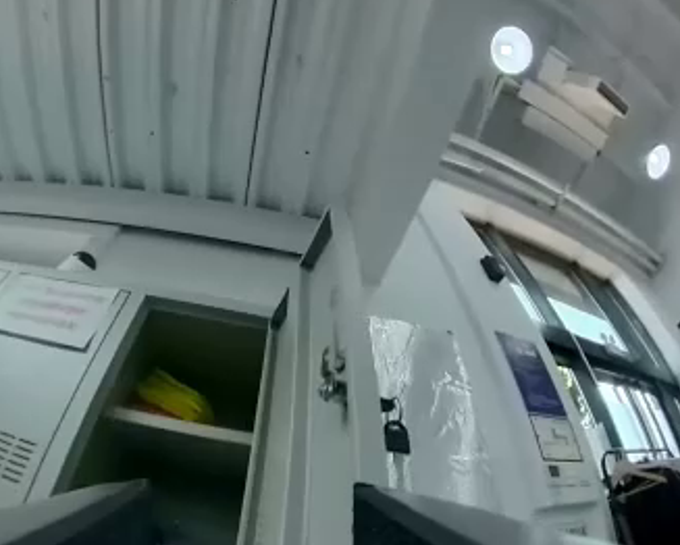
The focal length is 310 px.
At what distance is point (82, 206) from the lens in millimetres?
1204

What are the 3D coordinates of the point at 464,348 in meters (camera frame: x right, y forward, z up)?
(0.575, 1.424, -0.324)

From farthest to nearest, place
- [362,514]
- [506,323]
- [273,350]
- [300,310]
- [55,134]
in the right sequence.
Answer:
[506,323] > [55,134] > [273,350] > [300,310] > [362,514]

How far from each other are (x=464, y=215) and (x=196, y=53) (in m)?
3.330

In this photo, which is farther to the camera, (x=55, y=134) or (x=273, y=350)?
(x=55, y=134)

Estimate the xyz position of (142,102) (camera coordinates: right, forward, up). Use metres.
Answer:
(-0.825, 1.179, 0.811)

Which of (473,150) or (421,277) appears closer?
(421,277)

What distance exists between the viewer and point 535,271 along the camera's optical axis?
11.185ft

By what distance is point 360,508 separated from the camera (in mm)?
77

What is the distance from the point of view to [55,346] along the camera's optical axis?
13.97 inches

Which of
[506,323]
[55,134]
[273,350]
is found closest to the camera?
[273,350]

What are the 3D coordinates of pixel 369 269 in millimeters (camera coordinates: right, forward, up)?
(140, 1548, 16)

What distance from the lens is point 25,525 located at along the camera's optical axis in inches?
1.09

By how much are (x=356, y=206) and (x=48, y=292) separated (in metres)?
1.273

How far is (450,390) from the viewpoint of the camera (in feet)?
2.217

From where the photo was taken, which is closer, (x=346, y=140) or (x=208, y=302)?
(x=208, y=302)

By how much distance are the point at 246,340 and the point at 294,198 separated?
1.118 m

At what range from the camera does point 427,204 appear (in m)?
2.792

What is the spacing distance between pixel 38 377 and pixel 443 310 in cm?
161.2

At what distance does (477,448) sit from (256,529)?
1.562 feet

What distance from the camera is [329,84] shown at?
4.227 ft

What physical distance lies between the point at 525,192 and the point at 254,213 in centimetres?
364.4

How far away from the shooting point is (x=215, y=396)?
2.241 ft
